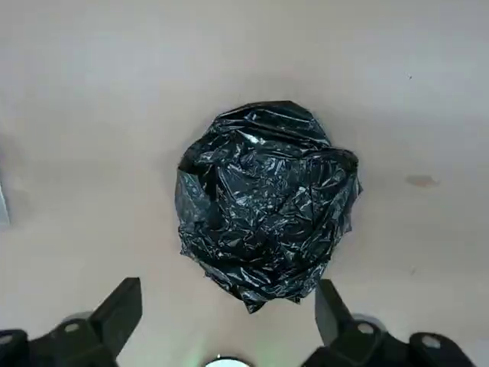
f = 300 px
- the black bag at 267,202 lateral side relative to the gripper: right
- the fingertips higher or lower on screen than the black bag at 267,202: lower
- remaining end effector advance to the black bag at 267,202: 0.412 m
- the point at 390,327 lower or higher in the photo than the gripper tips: lower
